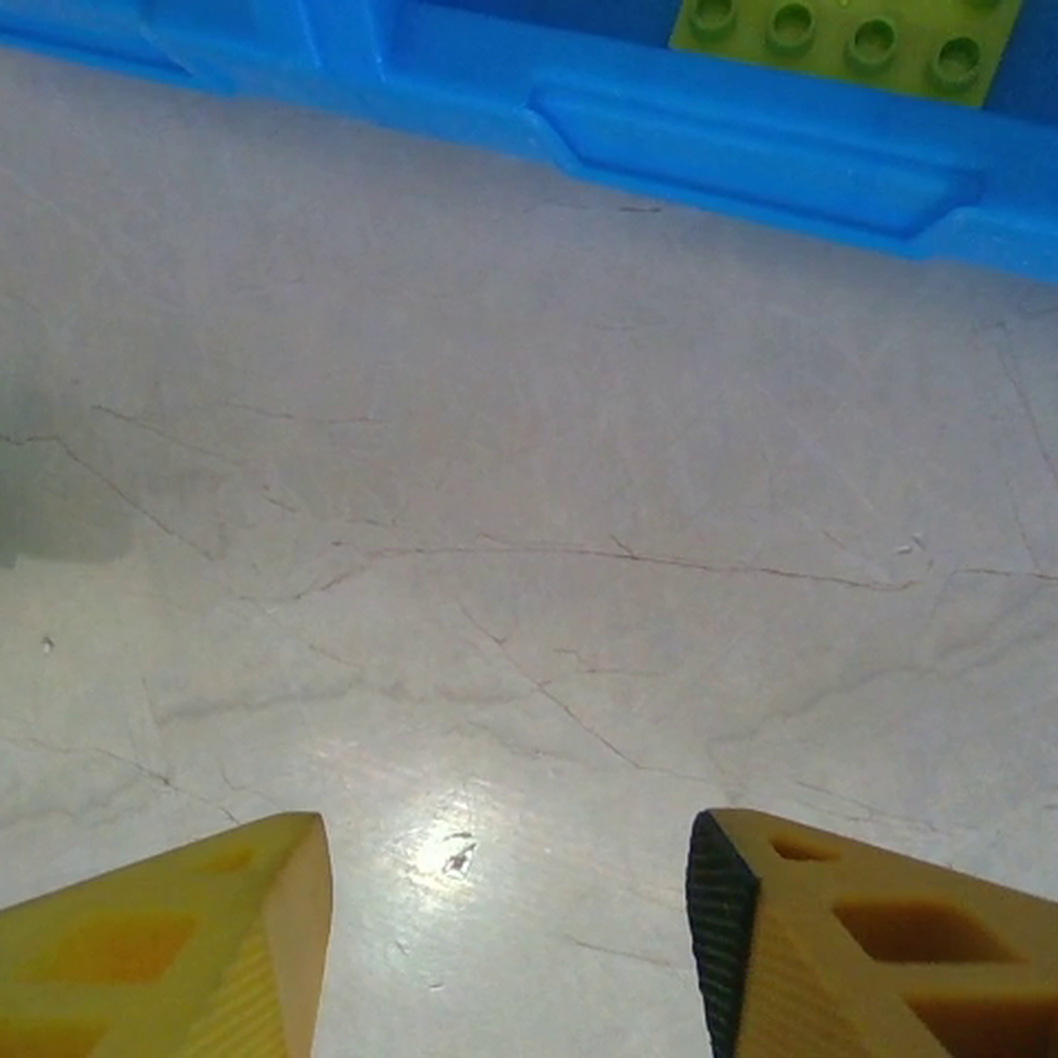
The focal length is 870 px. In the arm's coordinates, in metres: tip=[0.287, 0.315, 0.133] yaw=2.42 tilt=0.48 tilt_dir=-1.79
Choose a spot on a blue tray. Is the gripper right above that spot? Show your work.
Blue tray: pixel (750, 137)
Going straight down, the gripper lands at: (631, 658)
Error right in the image: about 0.026 m
Error up in the image: about 0.096 m
Image right, in the arm's axes = (cos(yaw), sin(yaw)) = (cos(2.42), sin(2.42)) = (-0.751, 0.661)
Image up, in the arm's axes = (-sin(yaw), cos(yaw)) = (-0.661, -0.751)
Move = error right * image right + error up * image up = 0.026 * (-0.751, 0.661) + 0.096 * (-0.661, -0.751) = (-0.083, -0.055) m
Target = tip + move = (0.287, 0.315) + (-0.083, -0.055) = (0.204, 0.260) m
Length of the move = sqrt((-0.083)^2 + (-0.055)^2) = 0.100 m
Lined up (within 0.02 m)? 0.100 >= 0.02, so no
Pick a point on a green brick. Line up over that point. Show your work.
Green brick: pixel (851, 40)
Going straight down, the gripper lands at: (631, 658)
Error right in the image: about 0.046 m
Error up in the image: about 0.127 m
Image right, in the arm's axes = (cos(yaw), sin(yaw)) = (cos(2.42), sin(2.42)) = (-0.751, 0.661)
Image up, in the arm's axes = (-sin(yaw), cos(yaw)) = (-0.661, -0.751)
Move = error right * image right + error up * image up = 0.046 * (-0.751, 0.661) + 0.127 * (-0.661, -0.751) = (-0.118, -0.065) m
Target = tip + move = (0.287, 0.315) + (-0.118, -0.065) = (0.169, 0.250) m
Length of the move = sqrt((-0.118)^2 + (-0.065)^2) = 0.135 m
Lined up before the move (within 0.02 m)? 0.135 >= 0.02, so no
